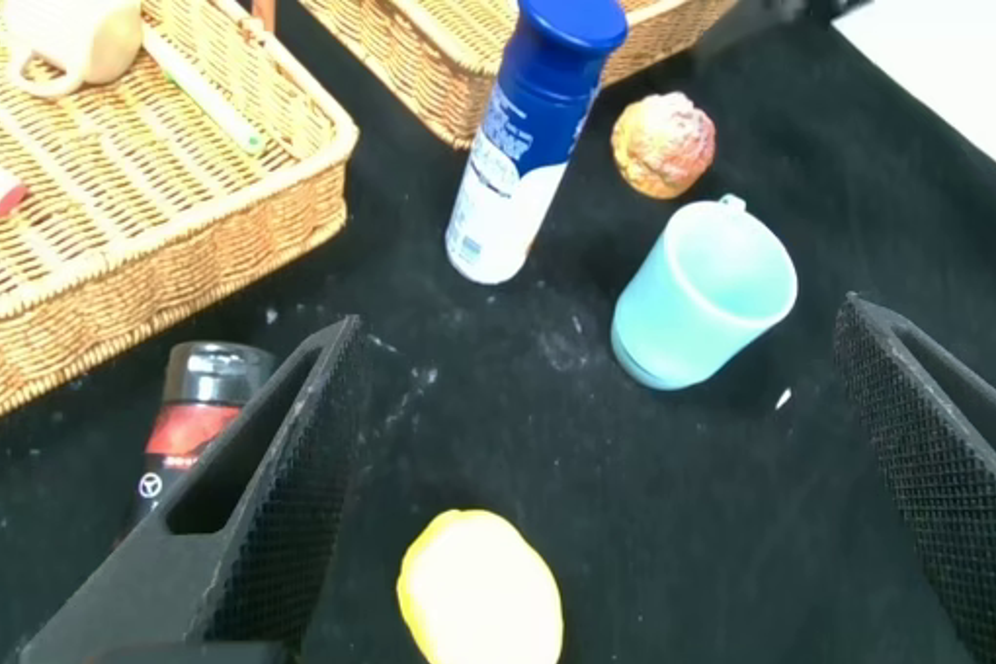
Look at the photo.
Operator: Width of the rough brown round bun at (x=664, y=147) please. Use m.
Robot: I'd estimate 0.073 meters.
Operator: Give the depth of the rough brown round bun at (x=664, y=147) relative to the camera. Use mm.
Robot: 453 millimeters from the camera.
